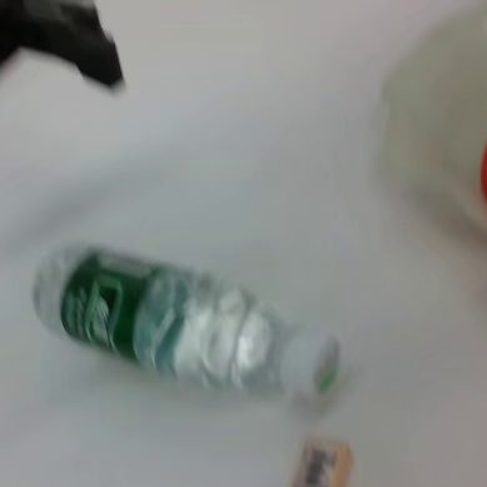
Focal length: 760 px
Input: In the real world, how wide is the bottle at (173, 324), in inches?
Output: 2.3 in
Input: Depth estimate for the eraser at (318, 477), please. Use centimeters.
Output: 34.6 cm
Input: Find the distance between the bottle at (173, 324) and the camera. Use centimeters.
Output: 38.4 cm
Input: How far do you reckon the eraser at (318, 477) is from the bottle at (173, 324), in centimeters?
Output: 10.2 cm
